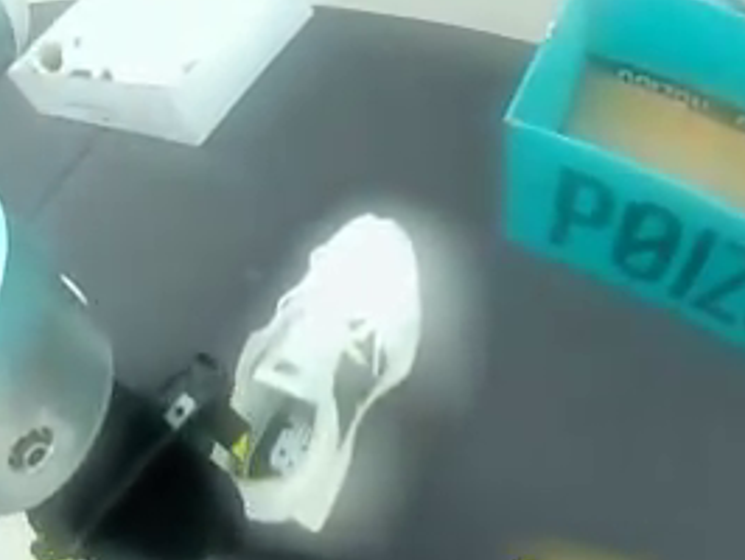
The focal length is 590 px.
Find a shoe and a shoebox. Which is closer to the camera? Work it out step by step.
Shoe: at (337, 357), depth ≈ 44.2 cm
Shoebox: at (729, 228), depth ≈ 33.7 cm
Comparison: 33.7 < 44.2
Closer: shoebox
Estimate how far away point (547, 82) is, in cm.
46.5
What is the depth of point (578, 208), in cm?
43.6
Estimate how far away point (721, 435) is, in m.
0.41
